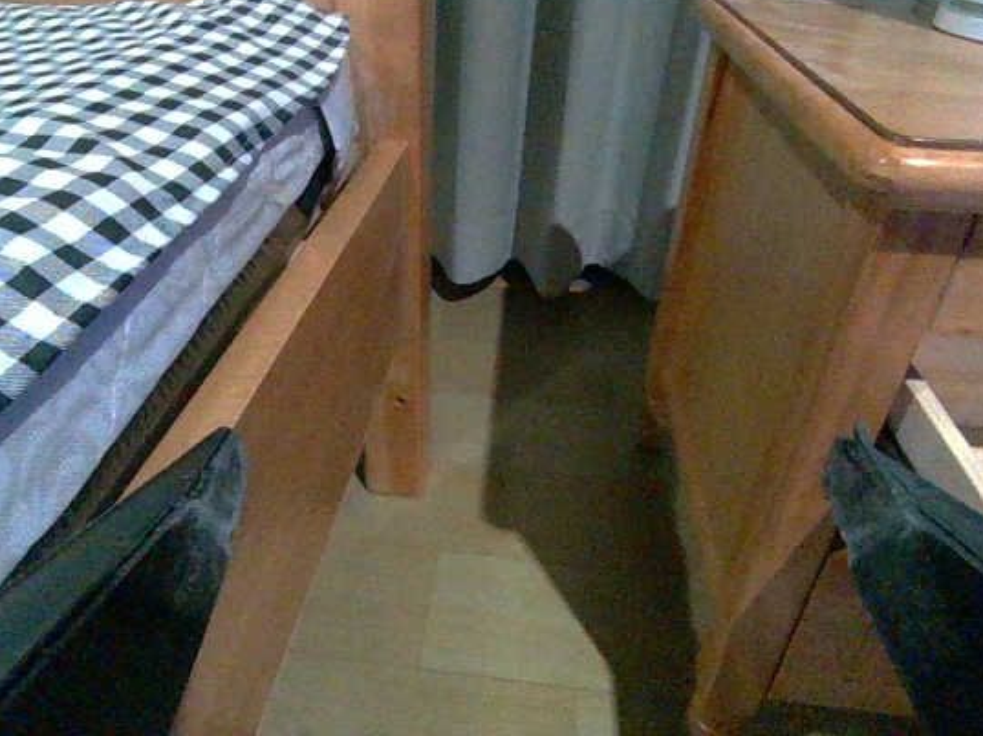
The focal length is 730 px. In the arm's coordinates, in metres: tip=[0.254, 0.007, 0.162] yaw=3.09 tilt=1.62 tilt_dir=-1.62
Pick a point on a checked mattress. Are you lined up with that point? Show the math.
Checked mattress: at (66, 187)
Spot straight below the gripper: below the image
Error right in the image ~ -0.139 m
Error up in the image ~ 0.151 m
Image right, in the arm's axes = (cos(yaw), sin(yaw)) = (cos(3.09), sin(3.09)) = (-0.999, 0.052)
Image up, in the arm's axes = (-sin(yaw), cos(yaw)) = (-0.052, -0.999)
Move = error right * image right + error up * image up = -0.139 * (-0.999, 0.052) + 0.151 * (-0.052, -0.999) = (0.131, -0.158) m
New position = tip + move = (0.254, 0.007) + (0.131, -0.158) = (0.385, -0.151) m
Distance to move = sqrt(0.131**2 + (-0.158)**2) = 0.205 m
Lined up (within 0.02 m)? 0.205 >= 0.02, so no
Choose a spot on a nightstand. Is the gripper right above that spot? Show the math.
Nightstand: at (833, 317)
Spot straight below the gripper: below the image
Error right in the image ~ 0.176 m
Error up in the image ~ 0.234 m
Image right, in the arm's axes = (cos(yaw), sin(yaw)) = (cos(3.09), sin(3.09)) = (-0.999, 0.052)
Image up, in the arm's axes = (-sin(yaw), cos(yaw)) = (-0.052, -0.999)
Move = error right * image right + error up * image up = 0.176 * (-0.999, 0.052) + 0.234 * (-0.052, -0.999) = (-0.188, -0.225) m
New position = tip + move = (0.254, 0.007) + (-0.188, -0.225) = (0.066, -0.218) m
Distance to move = sqrt((-0.188)**2 + (-0.225)**2) = 0.293 m
Lined up (within 0.02 m)? 0.293 >= 0.02, so no
